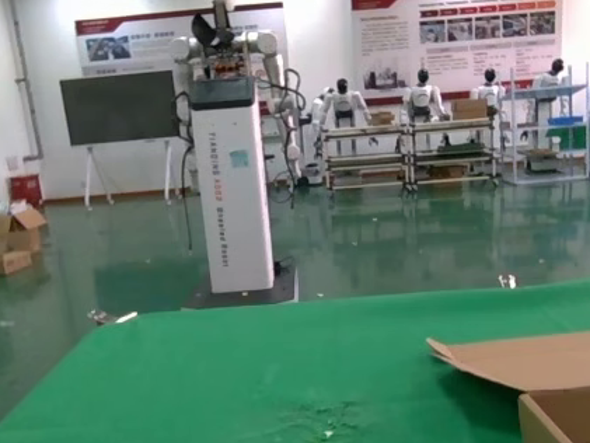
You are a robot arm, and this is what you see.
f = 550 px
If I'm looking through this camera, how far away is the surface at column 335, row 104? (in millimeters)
6100
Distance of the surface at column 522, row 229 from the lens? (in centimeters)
416.3
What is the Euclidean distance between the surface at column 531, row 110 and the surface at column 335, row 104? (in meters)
2.174
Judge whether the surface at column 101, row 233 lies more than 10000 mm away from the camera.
No.
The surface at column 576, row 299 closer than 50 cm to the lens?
No.
